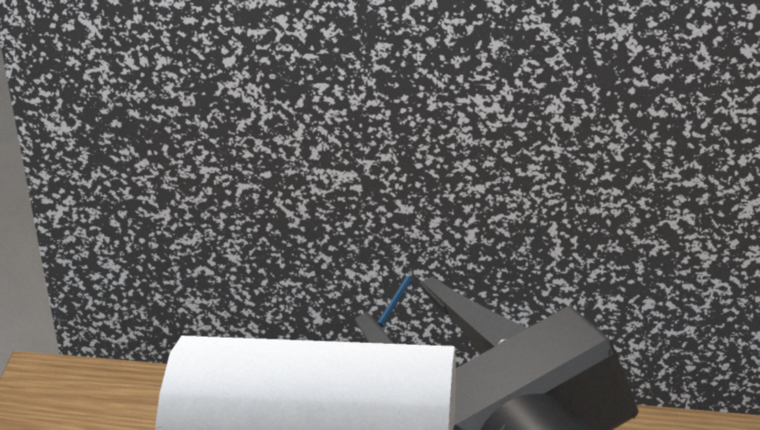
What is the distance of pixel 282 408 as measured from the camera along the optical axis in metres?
0.401

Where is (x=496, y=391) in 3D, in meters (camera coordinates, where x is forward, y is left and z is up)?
(0.615, -0.044, -0.066)

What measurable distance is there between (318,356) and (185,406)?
0.119ft

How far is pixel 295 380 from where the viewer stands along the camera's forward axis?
0.407m

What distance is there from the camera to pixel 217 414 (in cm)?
40.1

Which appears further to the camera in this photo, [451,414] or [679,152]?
[679,152]

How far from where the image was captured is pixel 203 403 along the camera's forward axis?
403 millimetres

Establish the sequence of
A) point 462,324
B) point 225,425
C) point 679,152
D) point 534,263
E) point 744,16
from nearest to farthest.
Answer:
1. point 225,425
2. point 462,324
3. point 744,16
4. point 679,152
5. point 534,263

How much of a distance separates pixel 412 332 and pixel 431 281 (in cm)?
42.9

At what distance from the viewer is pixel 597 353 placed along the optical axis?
615 millimetres

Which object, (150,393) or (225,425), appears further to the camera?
(150,393)

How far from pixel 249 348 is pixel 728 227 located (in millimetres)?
696

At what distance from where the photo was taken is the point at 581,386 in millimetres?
614

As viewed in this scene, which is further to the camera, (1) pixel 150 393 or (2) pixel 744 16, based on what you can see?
(1) pixel 150 393

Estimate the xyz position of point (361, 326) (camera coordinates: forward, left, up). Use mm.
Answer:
(726, 8, -50)

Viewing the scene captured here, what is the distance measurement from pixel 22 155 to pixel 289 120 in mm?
192

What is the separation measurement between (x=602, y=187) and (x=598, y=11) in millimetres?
132

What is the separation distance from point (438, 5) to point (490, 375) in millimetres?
415

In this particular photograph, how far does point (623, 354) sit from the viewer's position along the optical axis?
114.5cm

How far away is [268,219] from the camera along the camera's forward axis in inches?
44.00

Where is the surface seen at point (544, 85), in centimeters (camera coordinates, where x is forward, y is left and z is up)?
(101.9, -10.2, 8.1)

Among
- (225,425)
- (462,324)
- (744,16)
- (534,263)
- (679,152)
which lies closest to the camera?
(225,425)

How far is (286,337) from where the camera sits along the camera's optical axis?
1.183m
